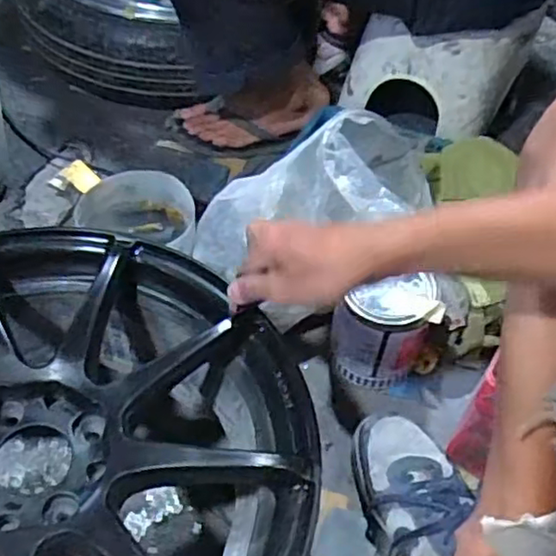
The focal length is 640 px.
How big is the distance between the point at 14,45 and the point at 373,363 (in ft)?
2.673

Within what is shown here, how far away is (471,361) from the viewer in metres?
0.804

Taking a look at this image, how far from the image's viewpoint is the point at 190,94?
3.345 feet

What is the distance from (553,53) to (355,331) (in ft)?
3.161

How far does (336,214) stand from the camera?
76.4 cm

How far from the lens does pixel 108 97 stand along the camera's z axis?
103.4cm

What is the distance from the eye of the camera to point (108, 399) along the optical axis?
51.3 cm

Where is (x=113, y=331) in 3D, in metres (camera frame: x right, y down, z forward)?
(-0.172, 0.056, 0.655)

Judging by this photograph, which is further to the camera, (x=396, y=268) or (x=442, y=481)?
(x=442, y=481)

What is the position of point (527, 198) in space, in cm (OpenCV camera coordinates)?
(15.1, -4.8, 41.3)

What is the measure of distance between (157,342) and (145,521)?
17.7 centimetres

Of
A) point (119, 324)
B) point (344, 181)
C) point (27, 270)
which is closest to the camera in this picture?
point (27, 270)

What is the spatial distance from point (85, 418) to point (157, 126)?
633 mm

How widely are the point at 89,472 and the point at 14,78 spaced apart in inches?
31.54

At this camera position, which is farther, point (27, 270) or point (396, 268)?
point (27, 270)

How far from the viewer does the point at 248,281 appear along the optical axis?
19.80 inches

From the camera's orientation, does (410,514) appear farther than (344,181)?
No

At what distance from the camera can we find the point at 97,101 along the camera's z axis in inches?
40.63

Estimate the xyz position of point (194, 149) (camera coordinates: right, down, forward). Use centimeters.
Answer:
(-13.1, -20.1, 100.9)

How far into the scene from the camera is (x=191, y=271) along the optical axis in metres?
0.588

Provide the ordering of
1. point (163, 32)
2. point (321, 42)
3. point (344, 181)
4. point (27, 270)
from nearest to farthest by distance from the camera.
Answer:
point (27, 270) < point (344, 181) < point (163, 32) < point (321, 42)

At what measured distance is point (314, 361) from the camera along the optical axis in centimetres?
78.4

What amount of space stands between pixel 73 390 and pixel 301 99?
2.093ft
